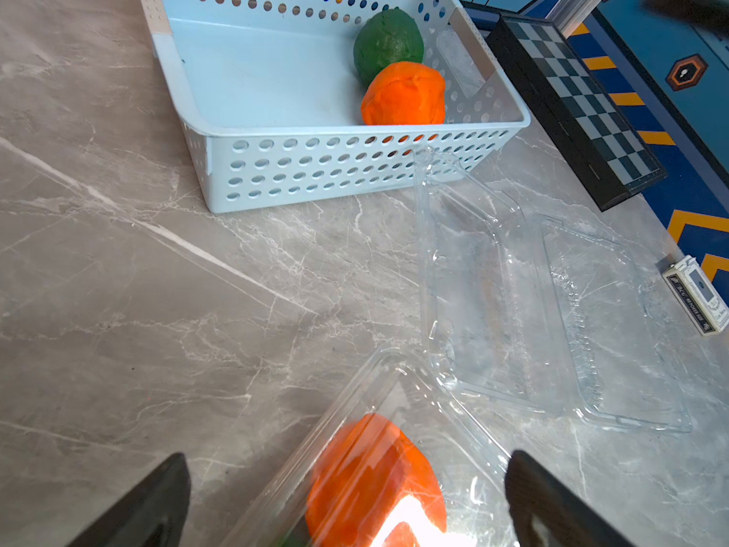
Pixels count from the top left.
1. From the fingertips, how far forward (along the gripper axis) is the orange at (x=404, y=98)? Reply in plain English.
The orange at (x=404, y=98) lies ahead of the gripper tips, along the gripper axis, by 0.250m.
2. How far must the end effector travel sideways and vertically to aim directly at the orange at (x=404, y=98)? Reply in plain English.
In the wrist camera view, aligning the jaws with the orange at (x=404, y=98) takes a move of 0.044m right and 0.097m up.
3. The green fruit at (x=387, y=43), relative to the gripper: left side or right side? Reply in plain English.
To center on the green fruit at (x=387, y=43), the arm must translate right.
4. Side of the lid at (x=384, y=501) with respect to the end effector: left or right? Reply in plain English.
With the gripper as reference, the lid at (x=384, y=501) sits to the right.
5. Is the gripper going to be short of the green fruit at (x=387, y=43) even after moving 0.7m in the direction it points? (Y/N)
N
